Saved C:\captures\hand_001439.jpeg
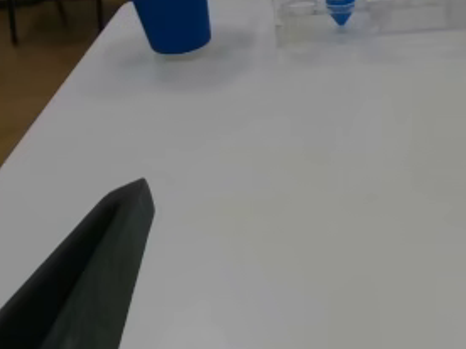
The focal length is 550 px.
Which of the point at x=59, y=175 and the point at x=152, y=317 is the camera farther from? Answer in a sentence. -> When the point at x=59, y=175 and the point at x=152, y=317 are compared by camera distance, the farther is the point at x=59, y=175.
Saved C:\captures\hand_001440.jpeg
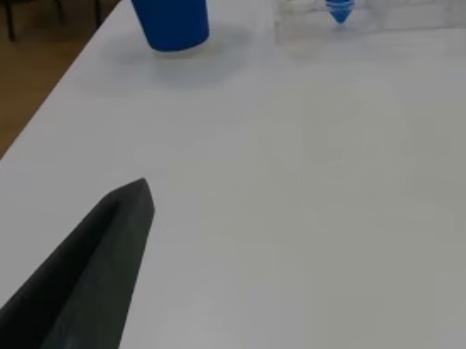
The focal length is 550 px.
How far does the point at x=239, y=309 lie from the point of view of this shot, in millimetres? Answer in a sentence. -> The distance from the camera to the point at x=239, y=309 is 284 millimetres.
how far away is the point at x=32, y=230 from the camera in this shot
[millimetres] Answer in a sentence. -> The point at x=32, y=230 is at a depth of 365 millimetres.
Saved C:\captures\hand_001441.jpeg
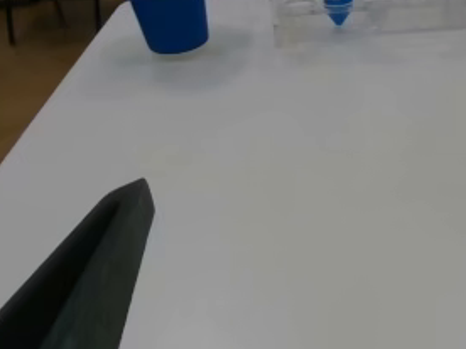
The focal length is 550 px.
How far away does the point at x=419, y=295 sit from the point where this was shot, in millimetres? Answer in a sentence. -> The point at x=419, y=295 lies at roughly 269 millimetres from the camera.
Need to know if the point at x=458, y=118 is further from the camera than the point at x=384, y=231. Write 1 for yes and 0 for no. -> 1
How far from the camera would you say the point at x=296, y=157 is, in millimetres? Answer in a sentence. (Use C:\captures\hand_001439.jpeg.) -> The point at x=296, y=157 appears at a camera distance of 383 millimetres.
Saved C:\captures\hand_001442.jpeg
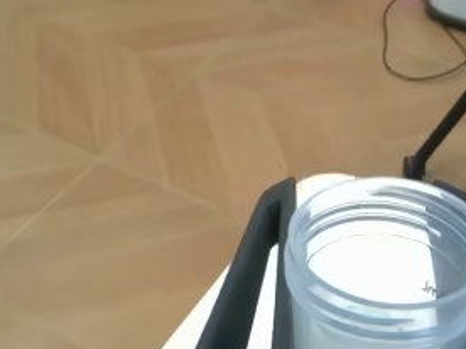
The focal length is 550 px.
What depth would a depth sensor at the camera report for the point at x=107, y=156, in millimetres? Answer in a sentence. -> Along the camera's viewing axis, the point at x=107, y=156 is 1372 millimetres out.
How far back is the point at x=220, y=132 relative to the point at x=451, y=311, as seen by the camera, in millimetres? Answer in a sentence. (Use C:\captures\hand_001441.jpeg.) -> Along the optical axis, the point at x=220, y=132 is offset behind the point at x=451, y=311 by 166 millimetres.
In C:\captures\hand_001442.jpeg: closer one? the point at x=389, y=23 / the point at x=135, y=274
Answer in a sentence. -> Of the two, the point at x=389, y=23 and the point at x=135, y=274, the one nearest the camera is the point at x=135, y=274.
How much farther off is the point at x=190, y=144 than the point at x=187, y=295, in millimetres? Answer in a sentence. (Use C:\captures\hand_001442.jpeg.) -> Behind the point at x=187, y=295, at a greater camera distance, sits the point at x=190, y=144, by 307 millimetres.
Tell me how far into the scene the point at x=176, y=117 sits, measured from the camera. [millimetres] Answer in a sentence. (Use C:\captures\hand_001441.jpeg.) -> Along the camera's viewing axis, the point at x=176, y=117 is 453 millimetres out.
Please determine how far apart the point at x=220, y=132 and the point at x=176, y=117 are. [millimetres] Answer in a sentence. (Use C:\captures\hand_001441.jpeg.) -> Between the point at x=220, y=132 and the point at x=176, y=117, the distance is 47 millimetres.
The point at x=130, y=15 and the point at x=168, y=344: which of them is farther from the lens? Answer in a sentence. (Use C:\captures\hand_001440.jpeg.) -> Checking the point at x=130, y=15 against the point at x=168, y=344, the farther from the camera turns out to be the point at x=130, y=15.
